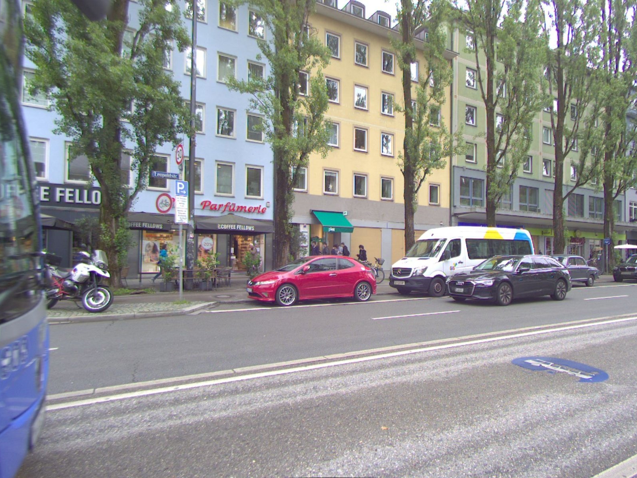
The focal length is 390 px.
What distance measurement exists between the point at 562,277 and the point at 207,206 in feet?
55.4

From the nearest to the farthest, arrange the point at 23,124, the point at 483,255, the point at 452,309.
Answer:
the point at 452,309
the point at 483,255
the point at 23,124

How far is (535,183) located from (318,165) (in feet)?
72.4

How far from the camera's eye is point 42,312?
29.4 ft

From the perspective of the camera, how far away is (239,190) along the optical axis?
22.3 metres

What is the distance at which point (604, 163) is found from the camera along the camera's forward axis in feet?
82.7

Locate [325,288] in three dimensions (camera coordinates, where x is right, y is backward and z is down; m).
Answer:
(0.22, -11.94, 1.44)

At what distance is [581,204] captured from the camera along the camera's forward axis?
125 feet

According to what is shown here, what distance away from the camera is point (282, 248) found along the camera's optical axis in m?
16.9

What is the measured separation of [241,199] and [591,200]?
3664cm

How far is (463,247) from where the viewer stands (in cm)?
1457

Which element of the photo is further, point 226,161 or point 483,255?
point 226,161

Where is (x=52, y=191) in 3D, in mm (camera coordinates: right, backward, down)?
(-11965, -18241, -2058)

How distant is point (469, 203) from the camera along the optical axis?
3089 centimetres

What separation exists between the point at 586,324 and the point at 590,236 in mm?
39551

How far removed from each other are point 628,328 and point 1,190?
2202cm

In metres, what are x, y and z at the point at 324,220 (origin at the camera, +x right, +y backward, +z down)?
(0.39, -23.29, -1.07)

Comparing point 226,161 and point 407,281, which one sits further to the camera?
point 226,161

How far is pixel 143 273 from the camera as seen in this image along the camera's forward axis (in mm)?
19887

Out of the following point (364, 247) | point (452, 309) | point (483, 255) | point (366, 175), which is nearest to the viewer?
point (452, 309)

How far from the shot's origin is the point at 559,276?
1298 centimetres

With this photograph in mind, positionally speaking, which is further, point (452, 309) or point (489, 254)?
point (489, 254)

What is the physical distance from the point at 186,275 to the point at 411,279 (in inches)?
319
